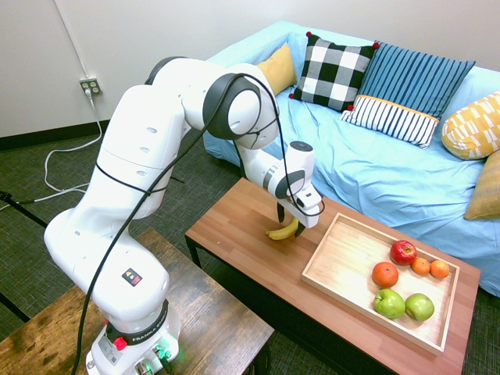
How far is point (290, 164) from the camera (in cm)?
85.9
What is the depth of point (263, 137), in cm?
65.3
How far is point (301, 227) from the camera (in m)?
1.040
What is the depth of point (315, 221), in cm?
98.0
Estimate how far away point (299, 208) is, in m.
0.994
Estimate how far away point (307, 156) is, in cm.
87.4
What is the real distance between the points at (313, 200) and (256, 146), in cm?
34.1
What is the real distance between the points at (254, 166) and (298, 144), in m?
0.141
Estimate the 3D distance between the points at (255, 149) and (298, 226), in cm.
43.6
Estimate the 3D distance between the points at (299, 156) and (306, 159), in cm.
2.5
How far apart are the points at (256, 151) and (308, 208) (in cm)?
32.6
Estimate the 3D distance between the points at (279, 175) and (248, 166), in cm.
9.5
